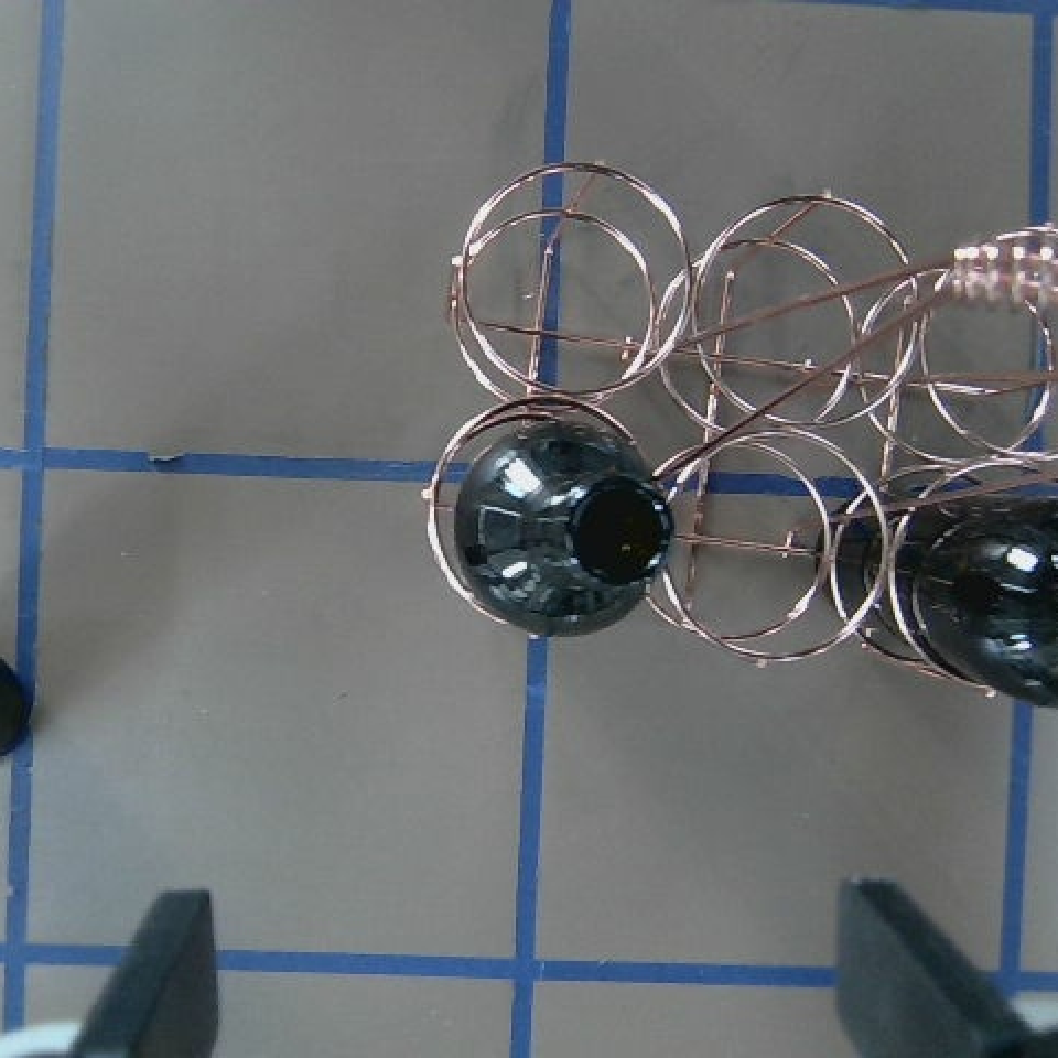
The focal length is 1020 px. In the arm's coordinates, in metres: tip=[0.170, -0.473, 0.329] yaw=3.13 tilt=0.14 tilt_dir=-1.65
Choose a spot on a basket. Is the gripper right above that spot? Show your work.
Basket: pixel (772, 333)
Where the gripper would land: (466, 681)
Offset right in the picture ≈ 0.149 m
Offset up in the picture ≈ 0.163 m
Picture right, in the arm's axes = (cos(yaw), sin(yaw)) = (cos(3.13), sin(3.13)) = (-1.000, 0.012)
Picture up, in the arm's axes = (-sin(yaw), cos(yaw)) = (-0.012, -1.000)
Move = offset right × picture right + offset up × picture up = 0.149 × (-1.000, 0.012) + 0.163 × (-0.012, -1.000) = (-0.151, -0.161) m
Goal = tip + move = (0.170, -0.473) + (-0.151, -0.161) = (0.019, -0.634) m
Distance to move = √((-0.151)² + (-0.161)²) = 0.221 m
Lined up (within 0.02 m)? 0.221 ≥ 0.02, so no
